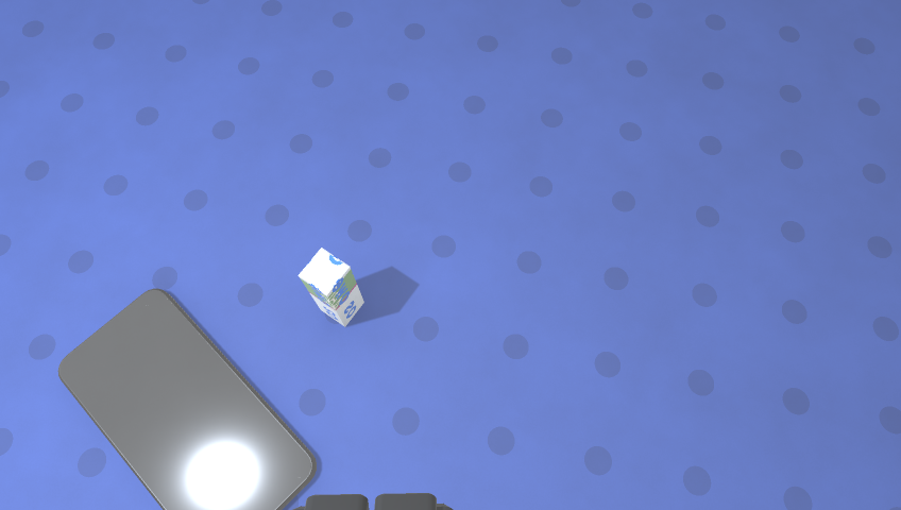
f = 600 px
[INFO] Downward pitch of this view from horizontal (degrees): 68
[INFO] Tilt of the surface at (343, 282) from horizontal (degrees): 89
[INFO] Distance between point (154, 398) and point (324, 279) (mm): 134
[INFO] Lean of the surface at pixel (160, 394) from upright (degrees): 90
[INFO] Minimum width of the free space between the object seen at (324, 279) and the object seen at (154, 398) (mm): 61
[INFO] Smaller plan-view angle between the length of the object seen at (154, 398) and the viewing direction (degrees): 48
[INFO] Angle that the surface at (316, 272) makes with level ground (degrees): 0
